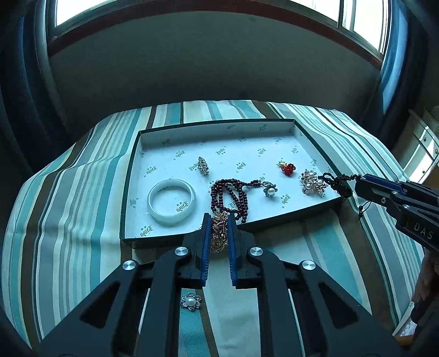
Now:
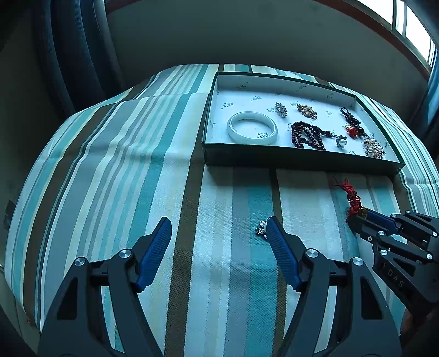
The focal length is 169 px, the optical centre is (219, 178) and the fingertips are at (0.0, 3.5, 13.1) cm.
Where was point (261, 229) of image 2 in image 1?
[184, 303]
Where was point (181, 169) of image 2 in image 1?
[114, 254]
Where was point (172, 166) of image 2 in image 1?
[107, 250]
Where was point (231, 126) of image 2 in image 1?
[150, 203]
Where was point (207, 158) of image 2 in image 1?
[131, 244]
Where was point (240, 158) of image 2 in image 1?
[156, 243]
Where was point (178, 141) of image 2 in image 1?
[109, 222]
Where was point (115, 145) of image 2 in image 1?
[62, 227]
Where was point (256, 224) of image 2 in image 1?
[180, 299]
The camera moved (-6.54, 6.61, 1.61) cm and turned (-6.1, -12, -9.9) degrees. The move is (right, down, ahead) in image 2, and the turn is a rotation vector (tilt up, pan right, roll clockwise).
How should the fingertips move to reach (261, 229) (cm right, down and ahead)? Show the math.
Match in image 1: (184, 303)
Lens distortion: too large to triangulate
Depth ~ 14.6 cm
Right of the camera ~ 3.9 cm
Down from the camera ~ 4.7 cm
Offset = (right, down, depth) - fingertips = (3.9, 4.7, 14.6) - (0.0, 3.5, 13.1) = (3.9, 1.2, 1.5) cm
Between the fingers? maybe
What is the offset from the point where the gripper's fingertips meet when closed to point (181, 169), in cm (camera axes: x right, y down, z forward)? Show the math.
Match in image 1: (114, 254)
Lens distortion: too large to triangulate
Depth ~ 19.0 cm
Right of the camera = (x - centre x) * depth / focal length = (181 - 219) * 19.0 / 169 = -4.3 cm
Down from the camera = (y - centre y) * depth / focal length = (169 - 178) * 19.0 / 169 = -1.0 cm
Offset = (right, down, depth) - fingertips = (-4.3, -1.0, 19.0) - (0.0, 3.5, 13.1) = (-4.3, -4.5, 5.9) cm
Between the fingers? no
